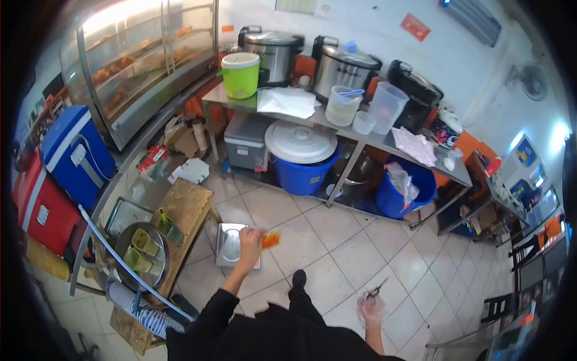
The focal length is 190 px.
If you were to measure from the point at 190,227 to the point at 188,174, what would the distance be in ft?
2.156

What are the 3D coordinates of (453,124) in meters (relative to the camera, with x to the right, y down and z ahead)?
(1.175, -0.422, 0.943)

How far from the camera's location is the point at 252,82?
0.917 m

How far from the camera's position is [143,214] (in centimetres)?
106.1

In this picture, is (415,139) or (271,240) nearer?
(271,240)

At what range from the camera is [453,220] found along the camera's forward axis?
4.719 feet

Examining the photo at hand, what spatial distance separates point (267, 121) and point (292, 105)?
42.3cm

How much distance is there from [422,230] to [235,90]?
1976mm

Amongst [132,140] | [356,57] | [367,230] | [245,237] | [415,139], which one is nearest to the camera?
[245,237]

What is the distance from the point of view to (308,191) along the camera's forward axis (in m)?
1.416

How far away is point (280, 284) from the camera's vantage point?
1162 mm

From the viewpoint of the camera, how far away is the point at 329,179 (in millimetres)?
1452

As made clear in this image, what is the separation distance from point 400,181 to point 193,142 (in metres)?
1.737

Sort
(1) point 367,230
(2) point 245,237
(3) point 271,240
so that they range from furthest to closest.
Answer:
(1) point 367,230, (3) point 271,240, (2) point 245,237

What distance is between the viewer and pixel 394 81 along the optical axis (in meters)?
0.900

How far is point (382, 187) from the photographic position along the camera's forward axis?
1.483 metres

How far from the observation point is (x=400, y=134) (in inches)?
39.83

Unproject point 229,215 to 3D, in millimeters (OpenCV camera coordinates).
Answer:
(-521, 273, 1399)

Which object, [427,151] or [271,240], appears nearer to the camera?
[271,240]

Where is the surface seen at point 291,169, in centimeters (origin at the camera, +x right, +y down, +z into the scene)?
(-2.2, -8.0, 122.7)

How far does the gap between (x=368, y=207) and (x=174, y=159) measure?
1.807 meters

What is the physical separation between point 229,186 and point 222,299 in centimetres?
127.6
